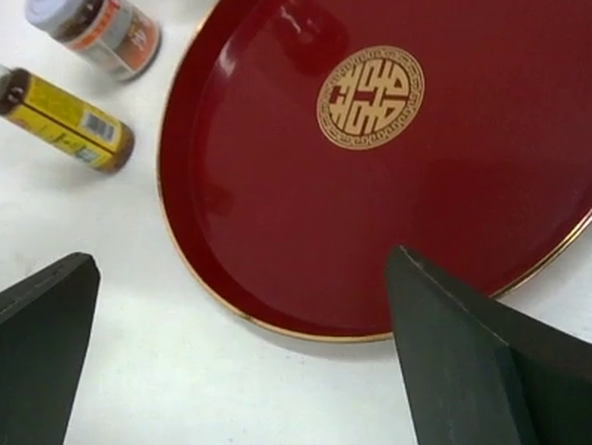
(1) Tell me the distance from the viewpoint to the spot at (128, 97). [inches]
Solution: 19.2 in
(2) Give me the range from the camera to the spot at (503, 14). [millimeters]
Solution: 329 mm
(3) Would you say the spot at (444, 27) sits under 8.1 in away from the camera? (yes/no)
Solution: no
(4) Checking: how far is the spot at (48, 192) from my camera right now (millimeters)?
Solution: 505 mm
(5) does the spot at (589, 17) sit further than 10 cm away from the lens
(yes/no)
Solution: yes
